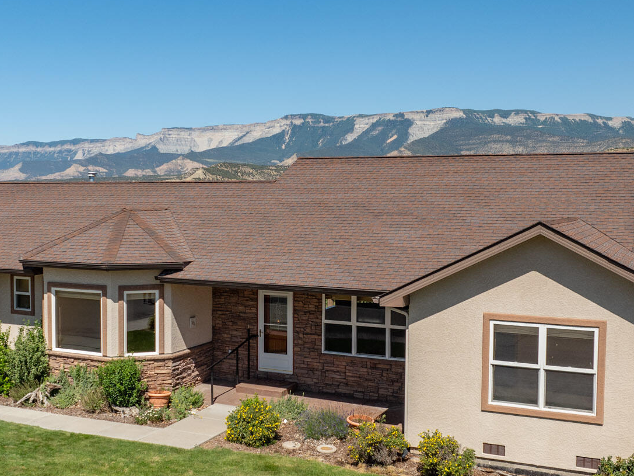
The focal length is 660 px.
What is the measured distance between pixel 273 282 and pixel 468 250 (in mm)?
4210

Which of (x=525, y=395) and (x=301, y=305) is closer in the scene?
(x=525, y=395)

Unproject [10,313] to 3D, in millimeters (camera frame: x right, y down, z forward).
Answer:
(-8266, 2050, 17318)

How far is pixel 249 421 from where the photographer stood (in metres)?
12.6

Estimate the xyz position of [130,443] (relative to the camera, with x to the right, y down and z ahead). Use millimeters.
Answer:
(-3536, 3876, 12311)

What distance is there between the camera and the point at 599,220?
14.6 meters

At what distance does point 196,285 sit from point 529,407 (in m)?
7.59

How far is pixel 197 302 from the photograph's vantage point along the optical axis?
1608 centimetres

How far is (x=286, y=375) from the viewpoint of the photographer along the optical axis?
51.6 ft

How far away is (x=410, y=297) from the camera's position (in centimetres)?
1196

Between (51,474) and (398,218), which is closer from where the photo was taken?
(51,474)

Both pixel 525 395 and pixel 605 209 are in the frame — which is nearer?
pixel 525 395

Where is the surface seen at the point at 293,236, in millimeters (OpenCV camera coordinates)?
(-592, -37, 16294)

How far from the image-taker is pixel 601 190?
1552 centimetres

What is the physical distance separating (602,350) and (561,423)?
1.39m

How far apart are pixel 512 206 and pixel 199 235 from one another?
7732 mm

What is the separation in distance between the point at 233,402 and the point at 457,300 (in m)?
6.33

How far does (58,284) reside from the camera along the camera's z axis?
15313 millimetres

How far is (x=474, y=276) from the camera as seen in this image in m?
11.6

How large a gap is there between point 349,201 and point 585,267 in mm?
7427

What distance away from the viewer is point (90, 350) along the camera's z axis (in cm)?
1534

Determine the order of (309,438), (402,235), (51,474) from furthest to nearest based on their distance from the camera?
1. (402,235)
2. (309,438)
3. (51,474)

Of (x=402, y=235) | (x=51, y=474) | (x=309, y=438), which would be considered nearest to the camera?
(x=51, y=474)
